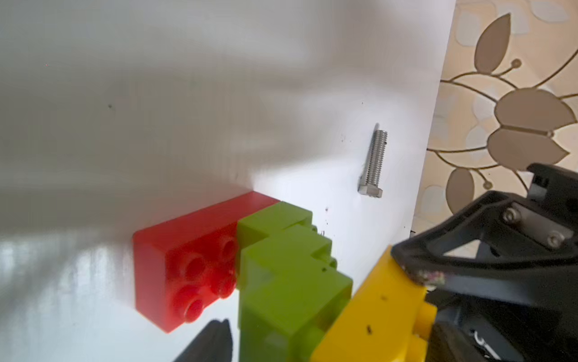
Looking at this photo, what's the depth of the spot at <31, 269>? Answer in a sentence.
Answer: The spot at <31, 269> sits about 96 mm away.
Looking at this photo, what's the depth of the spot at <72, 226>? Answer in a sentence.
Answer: The spot at <72, 226> sits about 101 mm away.
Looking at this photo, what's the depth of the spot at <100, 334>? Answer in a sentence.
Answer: The spot at <100, 334> sits about 118 mm away.
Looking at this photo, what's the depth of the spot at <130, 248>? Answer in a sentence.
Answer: The spot at <130, 248> sits about 118 mm away.
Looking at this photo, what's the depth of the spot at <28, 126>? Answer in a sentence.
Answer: The spot at <28, 126> sits about 86 mm away.
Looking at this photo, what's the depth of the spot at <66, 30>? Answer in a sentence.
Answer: The spot at <66, 30> sits about 86 mm away.
